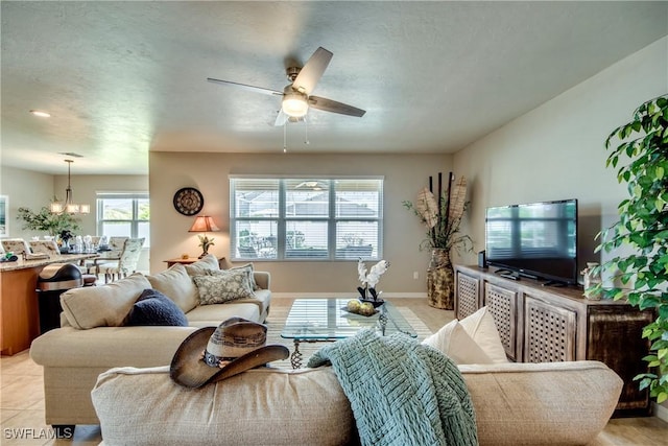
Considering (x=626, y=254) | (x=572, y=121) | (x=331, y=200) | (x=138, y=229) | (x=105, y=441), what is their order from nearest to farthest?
(x=105, y=441) → (x=626, y=254) → (x=572, y=121) → (x=331, y=200) → (x=138, y=229)

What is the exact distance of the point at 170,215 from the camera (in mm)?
5180

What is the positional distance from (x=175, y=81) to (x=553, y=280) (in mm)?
3571

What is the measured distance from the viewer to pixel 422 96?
293cm

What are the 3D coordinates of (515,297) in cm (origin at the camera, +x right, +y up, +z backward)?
(158, -65, -273)

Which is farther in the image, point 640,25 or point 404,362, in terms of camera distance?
point 640,25

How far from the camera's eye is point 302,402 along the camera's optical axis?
2.57ft

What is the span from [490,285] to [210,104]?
11.0 feet

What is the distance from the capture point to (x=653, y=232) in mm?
1499

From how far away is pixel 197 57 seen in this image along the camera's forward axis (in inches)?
88.8

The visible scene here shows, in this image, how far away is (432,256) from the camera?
4.80 meters

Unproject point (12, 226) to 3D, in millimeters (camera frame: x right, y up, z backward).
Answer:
(-7113, -69, -6926)

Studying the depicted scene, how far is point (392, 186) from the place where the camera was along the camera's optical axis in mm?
5316

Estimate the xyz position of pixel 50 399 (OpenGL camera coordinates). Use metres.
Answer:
(-1.59, -0.99, -1.76)

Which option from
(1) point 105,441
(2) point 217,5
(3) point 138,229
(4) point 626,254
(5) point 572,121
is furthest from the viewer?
(3) point 138,229

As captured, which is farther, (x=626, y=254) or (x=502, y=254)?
(x=502, y=254)

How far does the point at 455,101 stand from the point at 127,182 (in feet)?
26.4

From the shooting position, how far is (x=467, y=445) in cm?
73

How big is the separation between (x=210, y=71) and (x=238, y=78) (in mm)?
215

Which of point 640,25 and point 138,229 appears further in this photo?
point 138,229

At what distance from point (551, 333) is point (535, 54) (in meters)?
1.99

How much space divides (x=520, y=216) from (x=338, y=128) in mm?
2273

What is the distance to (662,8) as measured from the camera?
1737mm
